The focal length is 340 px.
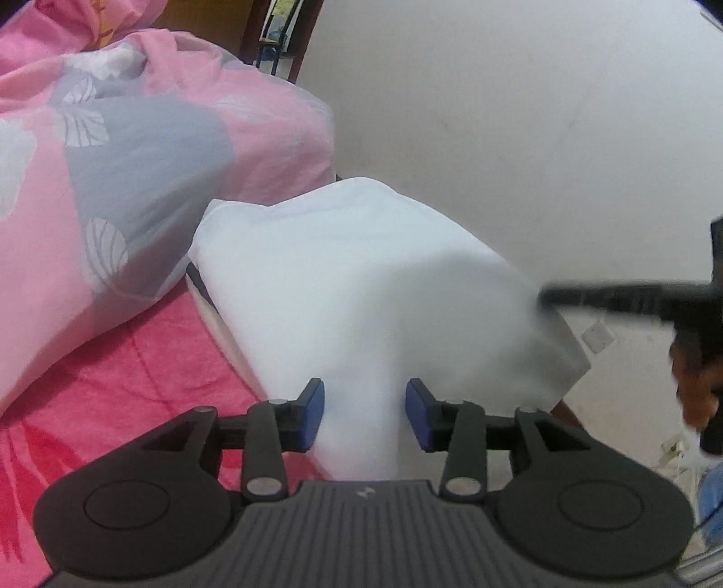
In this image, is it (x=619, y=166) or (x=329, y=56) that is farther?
(x=329, y=56)

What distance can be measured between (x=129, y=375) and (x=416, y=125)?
1.08 meters

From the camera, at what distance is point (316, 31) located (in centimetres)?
106.5

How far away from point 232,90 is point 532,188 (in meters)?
0.81

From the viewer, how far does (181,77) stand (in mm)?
291

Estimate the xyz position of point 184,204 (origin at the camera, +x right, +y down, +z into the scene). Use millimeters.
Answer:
(-150, -89, 244)

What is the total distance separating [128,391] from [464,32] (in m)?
1.15

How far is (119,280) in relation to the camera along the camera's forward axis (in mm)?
213

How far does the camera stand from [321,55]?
1.10 m

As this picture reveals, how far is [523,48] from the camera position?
25.48 inches

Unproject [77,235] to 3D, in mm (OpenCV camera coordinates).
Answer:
(-209, -54, 176)

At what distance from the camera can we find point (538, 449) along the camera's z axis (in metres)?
0.07

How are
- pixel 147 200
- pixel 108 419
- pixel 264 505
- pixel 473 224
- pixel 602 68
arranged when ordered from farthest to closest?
pixel 473 224, pixel 602 68, pixel 147 200, pixel 108 419, pixel 264 505

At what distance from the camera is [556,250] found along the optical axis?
835mm

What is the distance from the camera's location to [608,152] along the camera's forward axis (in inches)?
24.58

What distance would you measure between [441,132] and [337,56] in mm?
578

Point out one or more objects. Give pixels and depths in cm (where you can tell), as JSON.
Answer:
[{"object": "bright pink sheet", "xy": [136, 376], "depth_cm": 21.3}, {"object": "folded white cloth garment", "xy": [362, 290]}, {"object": "white wall", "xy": [520, 113], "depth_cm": 74.9}]

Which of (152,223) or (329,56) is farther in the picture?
(329,56)
